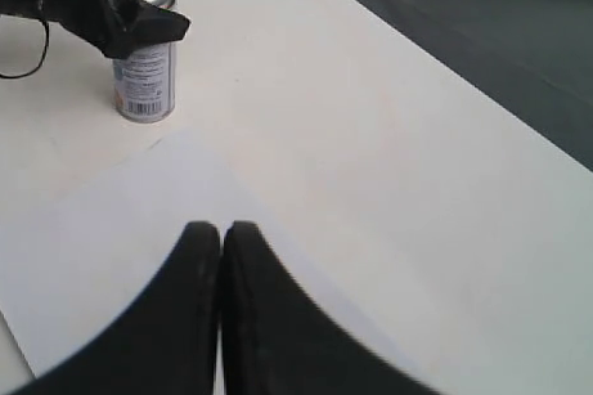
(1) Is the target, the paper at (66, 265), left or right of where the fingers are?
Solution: left
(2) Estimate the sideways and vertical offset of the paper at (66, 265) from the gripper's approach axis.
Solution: Move the gripper 115 millimeters left and 209 millimeters down.
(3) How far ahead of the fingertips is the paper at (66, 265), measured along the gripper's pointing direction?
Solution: 336 millimeters or so.
